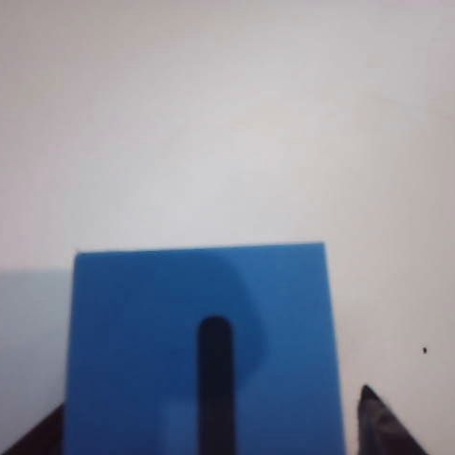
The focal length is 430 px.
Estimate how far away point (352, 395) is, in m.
0.127
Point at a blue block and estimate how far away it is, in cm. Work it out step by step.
Pixel: (141, 302)
Opposite edges: (69, 349), (335, 349)
Apparent size = 335 - 69 = 266 px
Physical size ~ 4.7 cm
Distance from the camera = focal length * physical size / apparent size = 430 * 4.7 / 266 = 7.6 cm
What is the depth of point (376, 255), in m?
0.141
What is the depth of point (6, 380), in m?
0.117
